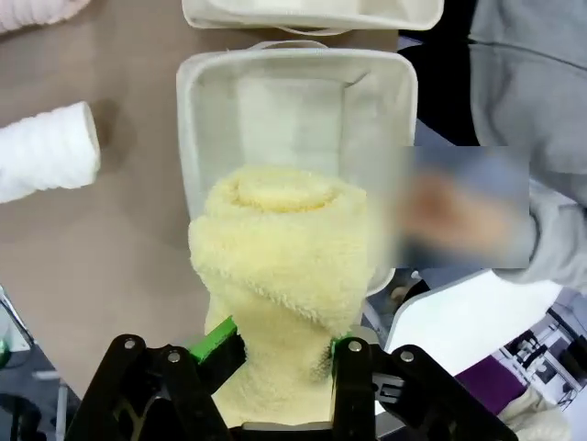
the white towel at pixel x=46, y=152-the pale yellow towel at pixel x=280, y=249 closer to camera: The pale yellow towel
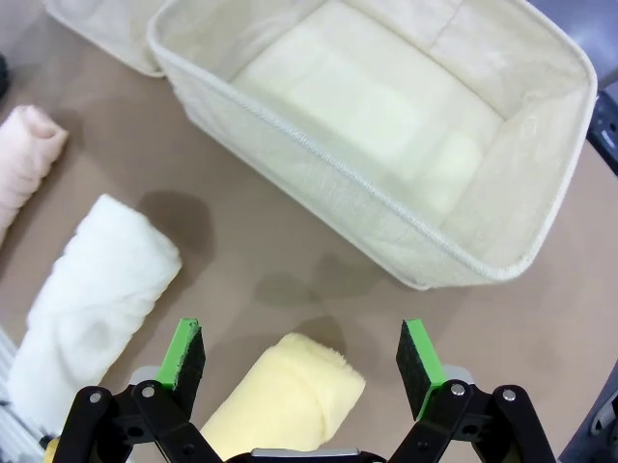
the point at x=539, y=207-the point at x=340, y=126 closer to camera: The point at x=539, y=207
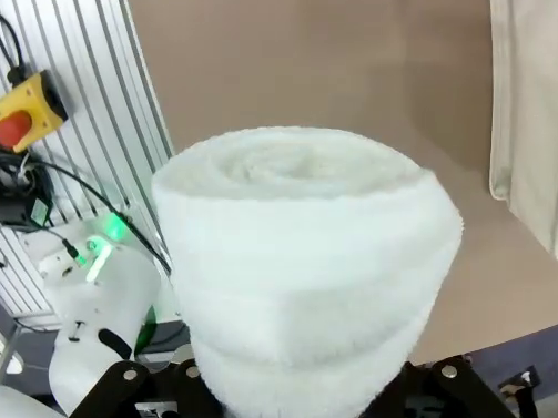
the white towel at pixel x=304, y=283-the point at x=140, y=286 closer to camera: The white towel at pixel x=304, y=283
